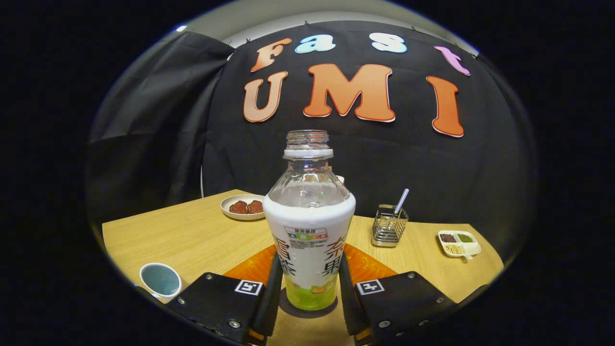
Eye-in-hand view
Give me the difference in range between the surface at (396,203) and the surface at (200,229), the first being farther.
I'd say 14.6 cm.
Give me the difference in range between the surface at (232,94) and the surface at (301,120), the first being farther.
I'd say 13.6 cm.
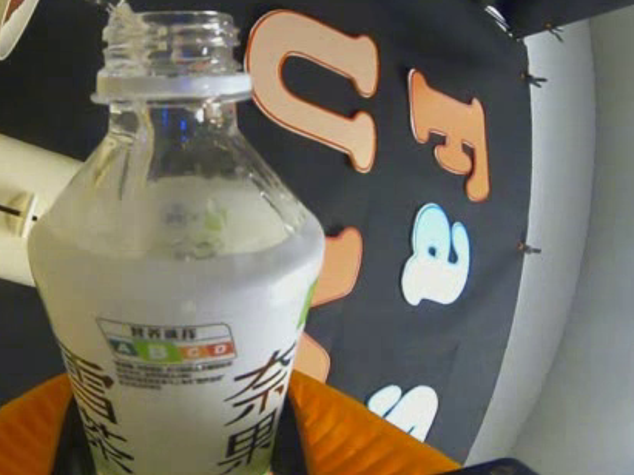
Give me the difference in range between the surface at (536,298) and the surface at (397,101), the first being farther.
I'd say 116.8 cm.
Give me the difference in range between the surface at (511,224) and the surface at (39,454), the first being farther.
I'd say 115.2 cm.
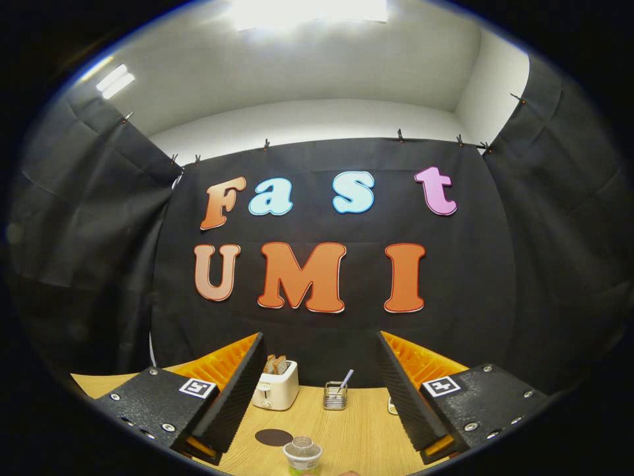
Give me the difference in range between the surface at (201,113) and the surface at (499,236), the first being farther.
I'd say 122.7 cm.
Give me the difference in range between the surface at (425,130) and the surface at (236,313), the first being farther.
I'd say 86.5 cm.
